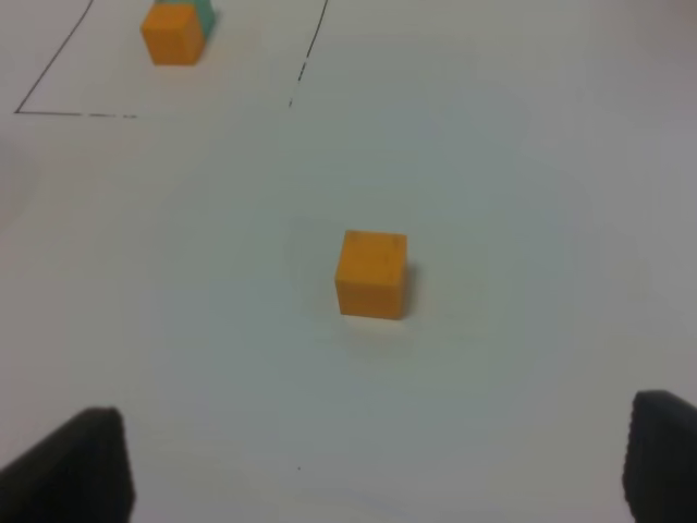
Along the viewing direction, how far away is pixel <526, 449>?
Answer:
I'd estimate 0.353 m.
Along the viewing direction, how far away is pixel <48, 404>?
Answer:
I'd estimate 0.393 m.
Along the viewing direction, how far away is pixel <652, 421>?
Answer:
I'd estimate 0.108 m.
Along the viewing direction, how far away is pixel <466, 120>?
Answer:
I'd estimate 0.529 m.
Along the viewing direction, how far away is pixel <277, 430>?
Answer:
I'd estimate 0.371 m.
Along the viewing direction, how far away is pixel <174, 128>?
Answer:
I'd estimate 0.554 m.
